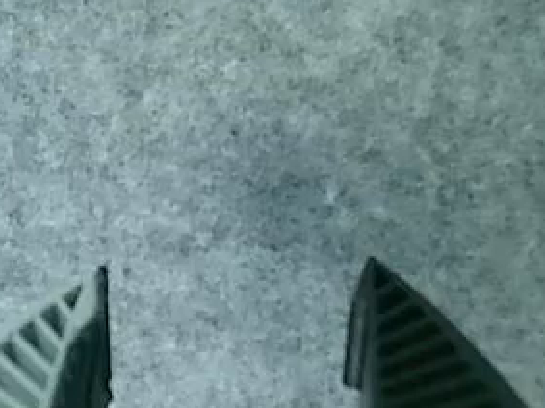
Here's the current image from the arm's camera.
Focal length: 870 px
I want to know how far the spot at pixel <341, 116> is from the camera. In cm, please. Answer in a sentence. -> Its depth is about 15.9 centimeters.
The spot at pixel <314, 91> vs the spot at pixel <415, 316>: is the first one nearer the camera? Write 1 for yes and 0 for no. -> 0
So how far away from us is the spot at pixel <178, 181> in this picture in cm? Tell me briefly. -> Maybe 16.2 centimeters.
